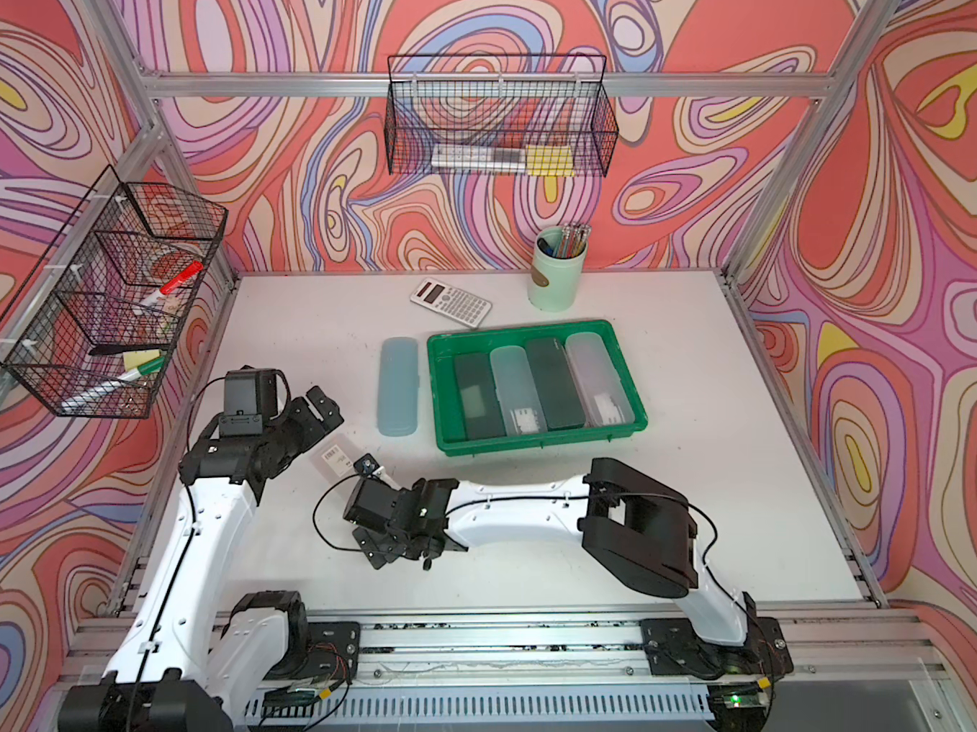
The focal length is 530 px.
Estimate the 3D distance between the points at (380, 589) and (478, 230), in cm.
74.2
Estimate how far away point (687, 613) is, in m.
0.600
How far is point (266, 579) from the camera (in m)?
0.833
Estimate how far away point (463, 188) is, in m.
1.110
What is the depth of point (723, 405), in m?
1.015
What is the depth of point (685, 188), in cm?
111.2
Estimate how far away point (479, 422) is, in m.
0.975
